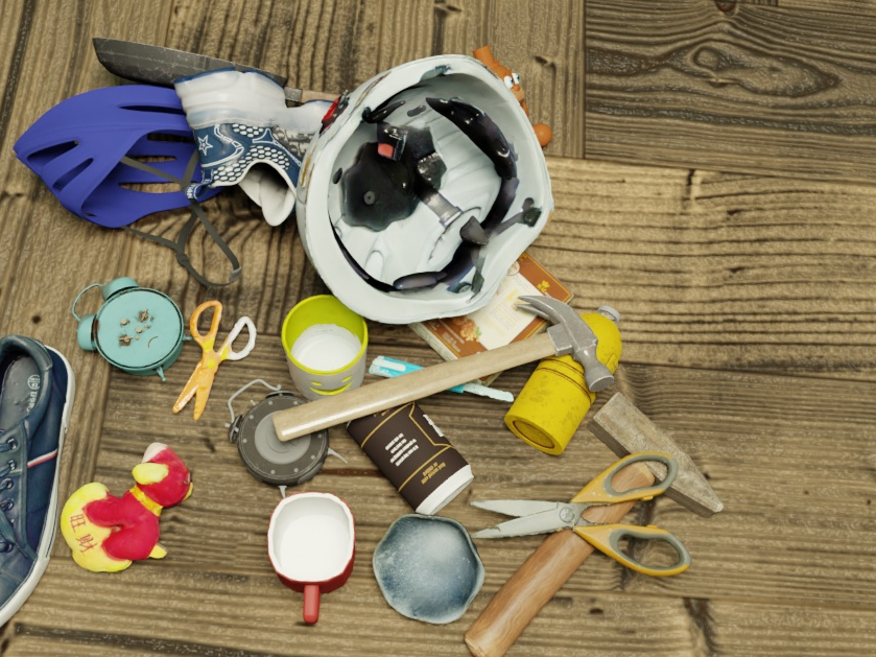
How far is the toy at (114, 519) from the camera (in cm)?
92.7
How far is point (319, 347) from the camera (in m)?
0.929
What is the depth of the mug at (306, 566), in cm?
90.8
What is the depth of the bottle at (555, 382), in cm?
100.5
